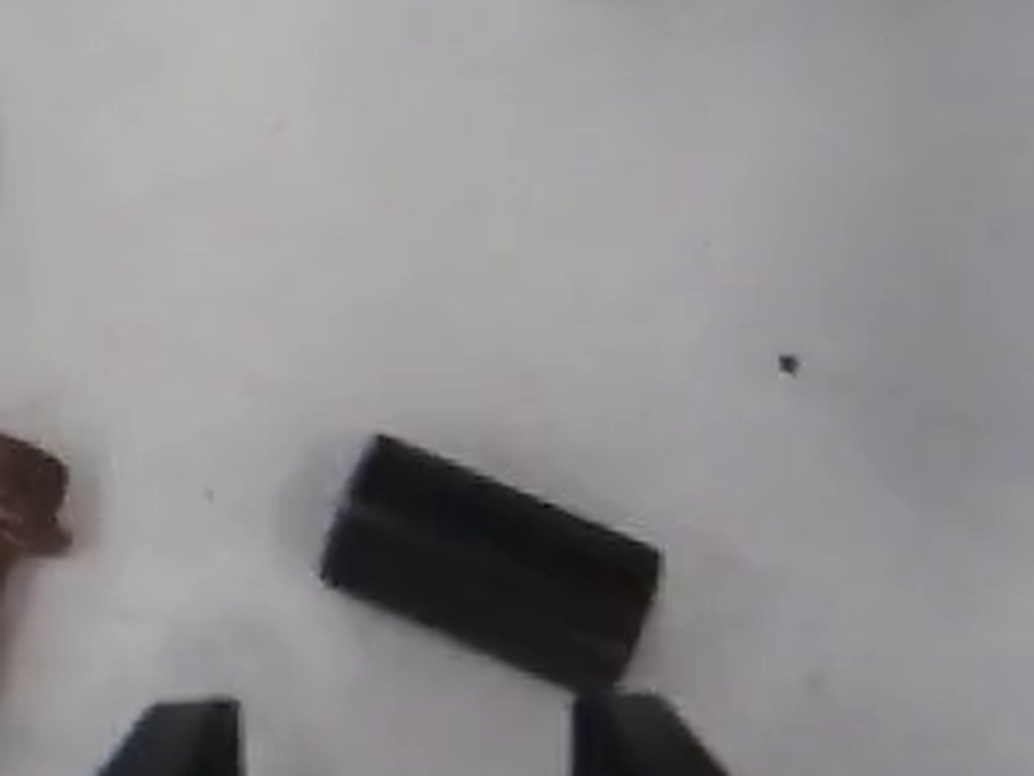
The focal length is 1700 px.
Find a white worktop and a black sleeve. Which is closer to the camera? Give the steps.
White worktop: pixel (1001, 125), depth ≈ 21.9 cm
Black sleeve: pixel (491, 563), depth ≈ 17.8 cm
Compare the depths: 17.8 < 21.9
Closer to the camera: black sleeve
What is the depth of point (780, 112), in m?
0.216
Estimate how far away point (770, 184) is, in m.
0.213
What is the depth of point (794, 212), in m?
0.212
